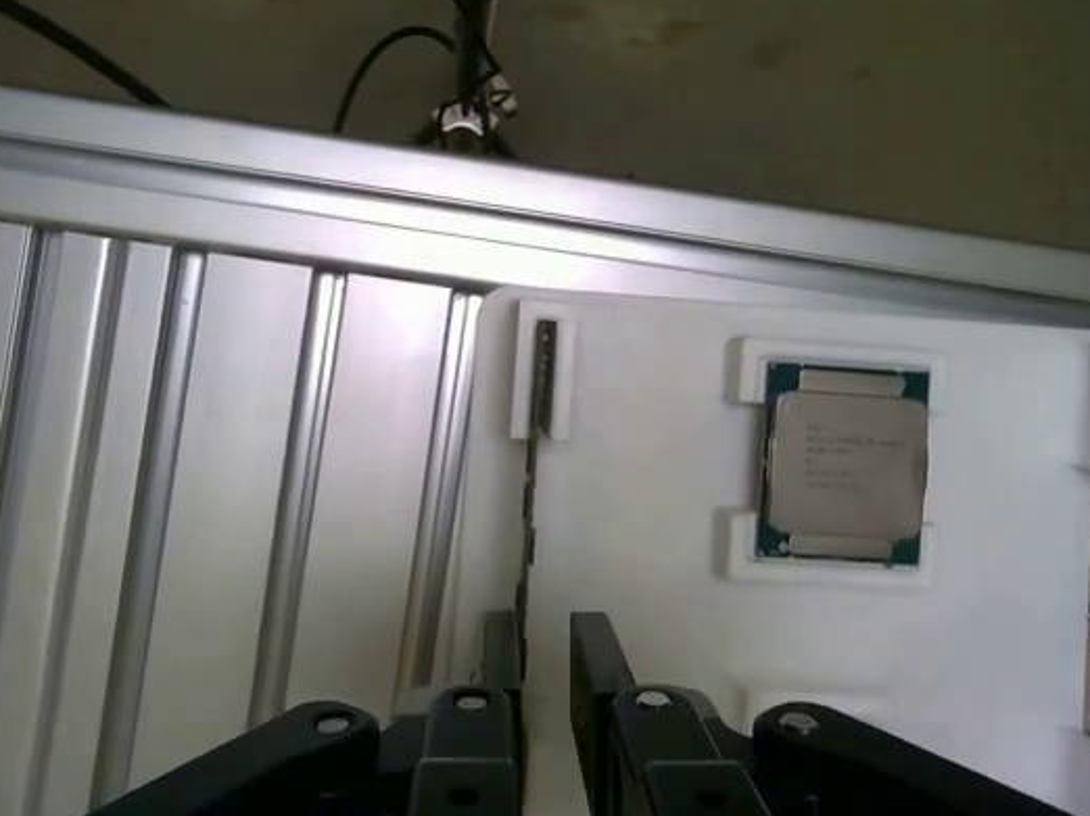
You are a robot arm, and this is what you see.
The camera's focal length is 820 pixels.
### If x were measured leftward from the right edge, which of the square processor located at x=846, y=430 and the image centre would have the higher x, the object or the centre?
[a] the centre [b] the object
a

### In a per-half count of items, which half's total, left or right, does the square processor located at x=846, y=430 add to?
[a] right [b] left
a

